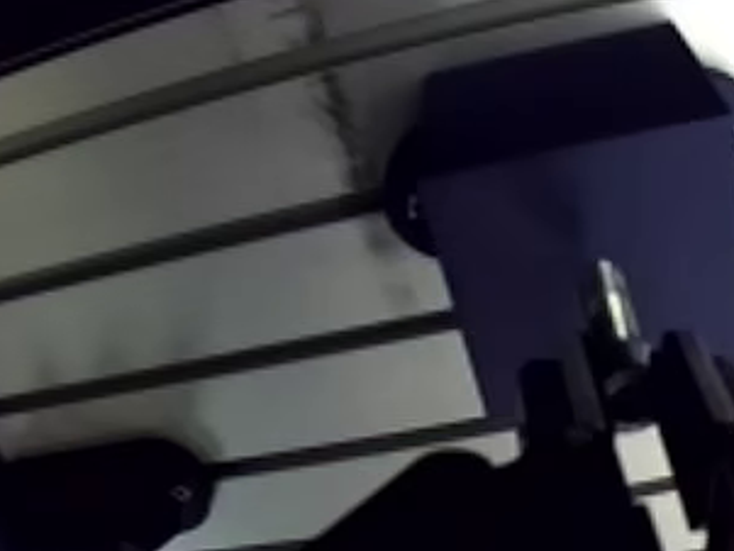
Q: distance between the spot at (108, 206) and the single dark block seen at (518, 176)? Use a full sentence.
The direct distance between the spot at (108, 206) and the single dark block seen at (518, 176) works out to 15.4 cm.
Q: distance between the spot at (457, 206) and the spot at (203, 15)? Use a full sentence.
The direct distance between the spot at (457, 206) and the spot at (203, 15) works out to 10.6 cm.
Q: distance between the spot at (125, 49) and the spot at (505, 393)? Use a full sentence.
The direct distance between the spot at (125, 49) and the spot at (505, 393) works out to 15.2 cm.
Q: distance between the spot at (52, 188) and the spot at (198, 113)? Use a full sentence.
The direct distance between the spot at (52, 188) and the spot at (198, 113) works out to 6.1 cm.
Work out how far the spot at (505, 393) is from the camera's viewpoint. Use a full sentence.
The distance between the lens and the spot at (505, 393) is 24.2 cm.
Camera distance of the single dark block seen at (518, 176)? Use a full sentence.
The single dark block seen at (518, 176) has a depth from the camera of 20.9 cm.
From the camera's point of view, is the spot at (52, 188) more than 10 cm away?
yes
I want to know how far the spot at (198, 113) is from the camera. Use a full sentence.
The spot at (198, 113) lies at roughly 28.4 cm from the camera.
